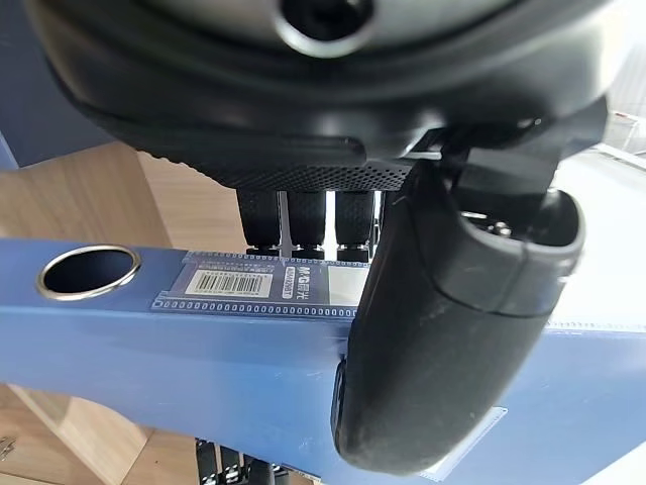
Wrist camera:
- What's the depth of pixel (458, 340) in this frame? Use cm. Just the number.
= 6.1
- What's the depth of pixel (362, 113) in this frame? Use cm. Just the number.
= 5.0
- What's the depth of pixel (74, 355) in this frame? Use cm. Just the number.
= 12.2
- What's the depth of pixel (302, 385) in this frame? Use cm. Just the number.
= 12.1
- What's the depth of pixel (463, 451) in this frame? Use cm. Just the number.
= 16.3
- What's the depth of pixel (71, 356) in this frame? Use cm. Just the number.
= 12.3
